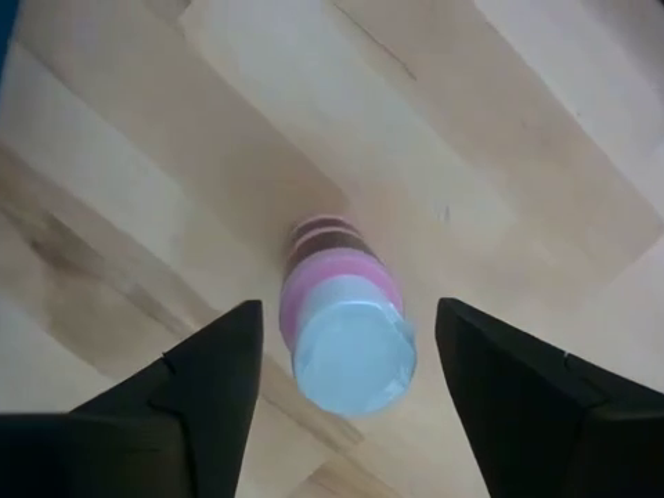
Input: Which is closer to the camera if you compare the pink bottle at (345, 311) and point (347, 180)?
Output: pink bottle at (345, 311)
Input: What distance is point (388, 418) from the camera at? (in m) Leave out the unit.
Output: 0.212
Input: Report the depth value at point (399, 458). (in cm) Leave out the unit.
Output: 21.7
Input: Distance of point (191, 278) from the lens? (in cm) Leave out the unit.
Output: 19.1
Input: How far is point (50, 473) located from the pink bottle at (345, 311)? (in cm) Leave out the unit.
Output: 6.5
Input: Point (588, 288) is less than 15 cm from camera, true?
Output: no
